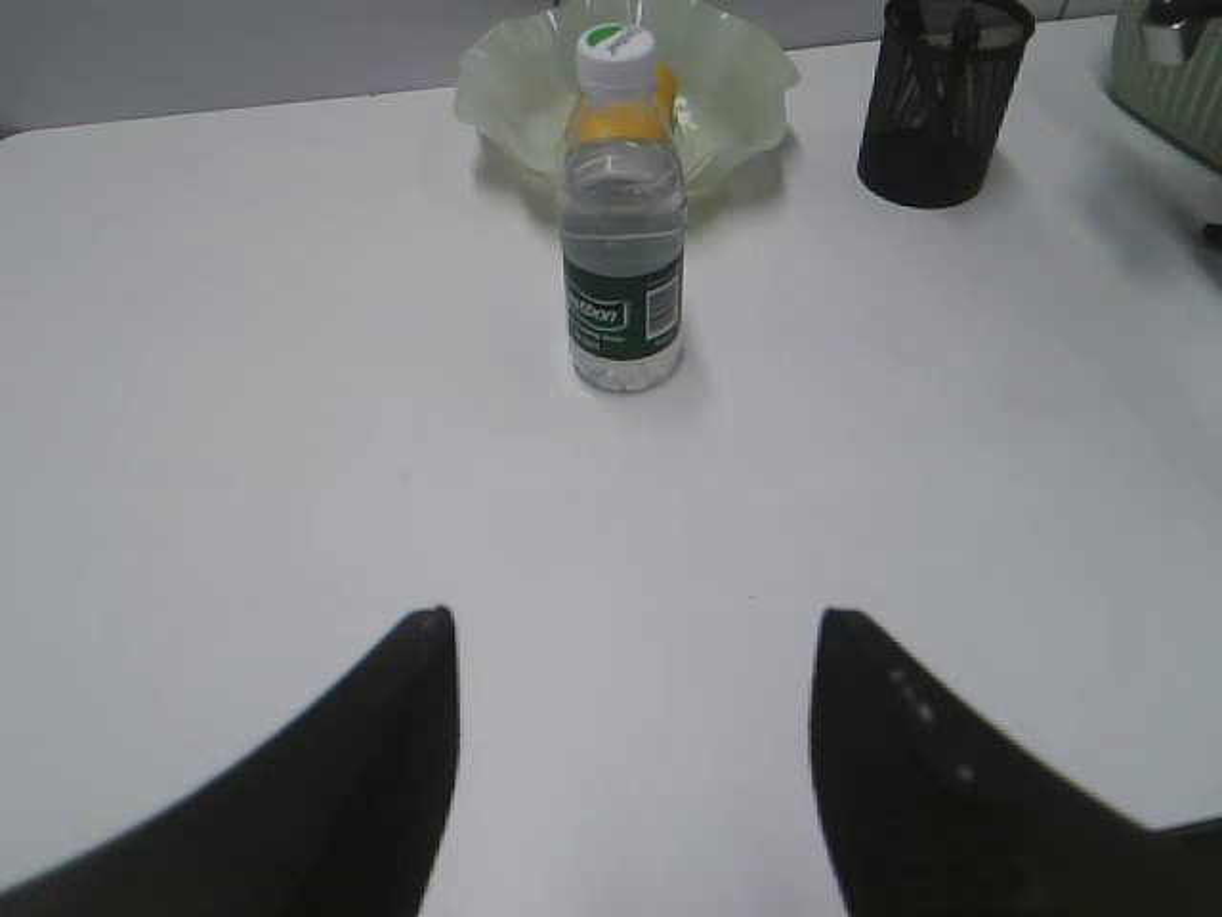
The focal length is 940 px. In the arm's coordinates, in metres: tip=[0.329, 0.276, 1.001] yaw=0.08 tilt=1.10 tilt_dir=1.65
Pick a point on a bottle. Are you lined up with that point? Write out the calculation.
Bottle: pixel (621, 180)
Spot straight below the gripper: below the picture
Error right in the picture: about 0.000 m
Error up in the picture: about 0.283 m
Picture right, in the arm's axes = (cos(yaw), sin(yaw)) = (cos(0.08), sin(0.08)) = (0.997, 0.080)
Picture up, in the arm's axes = (-sin(yaw), cos(yaw)) = (-0.080, 0.997)
Move = error right * picture right + error up * picture up = 0.000 * (0.997, 0.080) + 0.283 * (-0.080, 0.997) = (-0.023, 0.282) m
Goal = tip + move = (0.329, 0.276) + (-0.023, 0.282) = (0.306, 0.558) m
Length of the move = sqrt((-0.023)^2 + 0.282^2) = 0.283 m
Lined up (within 0.02 m)? 0.283 >= 0.02, so no
